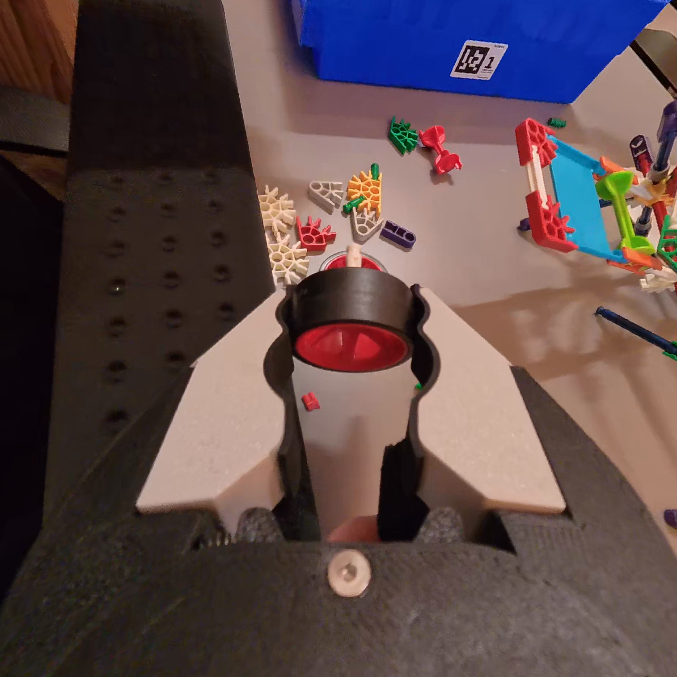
I want the one farther from the camera, point x=292, y=548 or point x=35, y=351.
point x=35, y=351
Which one is deeper in the image, point x=586, y=157 or point x=103, y=40?
point x=103, y=40
Please report the distance between the lens and point x=233, y=378. In metres, please. Number only.
0.089
Give me the depth of point x=74, y=89. In metres, please. Number only.
0.221
Distance of point x=448, y=145 from the lens, in metres? Number only.
0.290
Can you estimate how far point x=292, y=548 is from point x=448, y=145, in metres? Number only.
0.319
